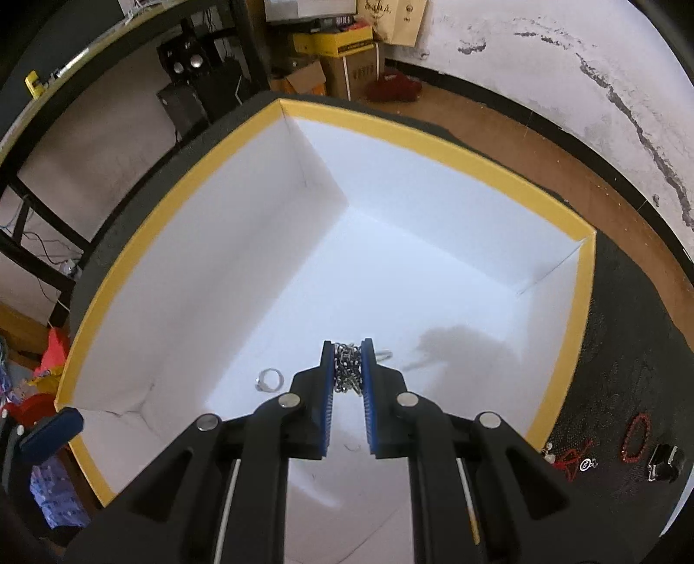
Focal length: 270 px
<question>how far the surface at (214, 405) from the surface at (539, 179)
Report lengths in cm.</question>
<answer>Looks like 121.7 centimeters.</answer>
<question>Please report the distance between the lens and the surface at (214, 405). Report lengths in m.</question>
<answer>The surface at (214, 405) sits about 0.185 meters away.</answer>
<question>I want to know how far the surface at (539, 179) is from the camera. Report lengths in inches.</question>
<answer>32.1 inches or so.</answer>
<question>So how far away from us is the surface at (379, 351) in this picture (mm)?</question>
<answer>195 millimeters from the camera.</answer>
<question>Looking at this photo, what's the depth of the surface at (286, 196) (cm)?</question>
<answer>That's 24.5 centimeters.</answer>
